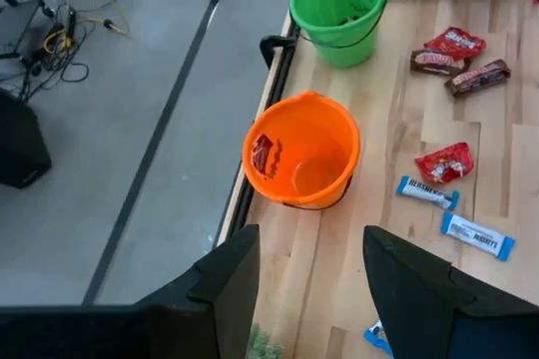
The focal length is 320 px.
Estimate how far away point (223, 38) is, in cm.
198.0
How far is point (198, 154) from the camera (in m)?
1.721
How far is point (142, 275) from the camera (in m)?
1.562
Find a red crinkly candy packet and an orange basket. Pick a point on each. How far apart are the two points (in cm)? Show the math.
Red crinkly candy packet: at (454, 43), depth ≈ 57.2 cm
Orange basket: at (301, 146), depth ≈ 55.7 cm
Difference in the image plane ≈ 33.1 cm
Depth difference = 57.2 − 55.7 = 1.5 cm
Total distance = √(difference in the image plane² + depth difference²) = √(33.1² + 1.5²) = 33.1 cm
